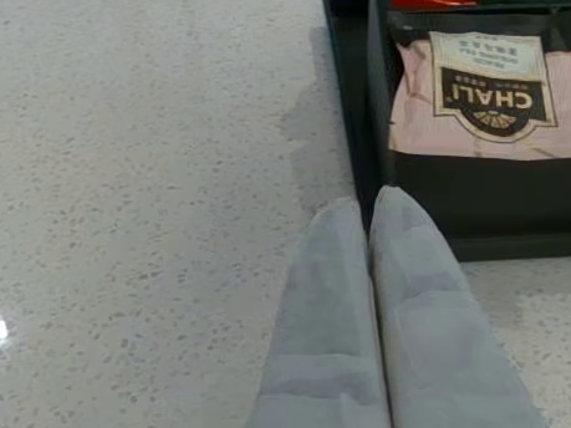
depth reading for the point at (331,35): 501 mm
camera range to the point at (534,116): 333 mm
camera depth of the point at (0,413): 316 mm
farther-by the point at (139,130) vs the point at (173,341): 112 mm
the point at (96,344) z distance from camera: 341 mm
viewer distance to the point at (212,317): 350 mm
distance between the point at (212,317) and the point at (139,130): 145 mm
